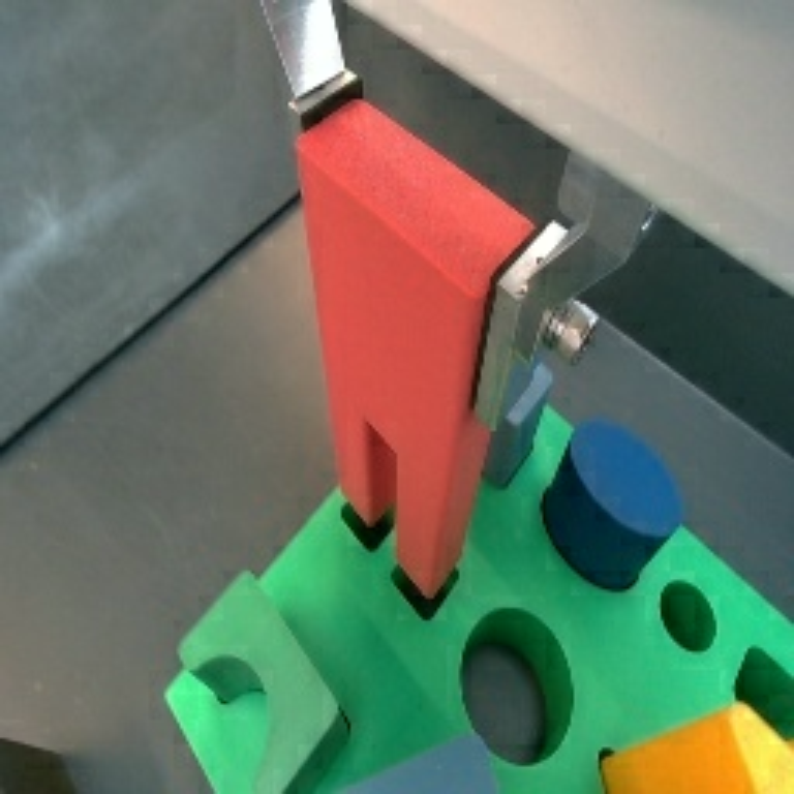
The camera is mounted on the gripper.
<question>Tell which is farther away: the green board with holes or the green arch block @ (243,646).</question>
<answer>the green board with holes</answer>
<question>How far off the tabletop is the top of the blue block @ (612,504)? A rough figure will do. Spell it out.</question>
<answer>ninety-nine millimetres</answer>
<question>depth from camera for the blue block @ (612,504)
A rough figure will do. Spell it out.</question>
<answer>two hundred twelve millimetres</answer>
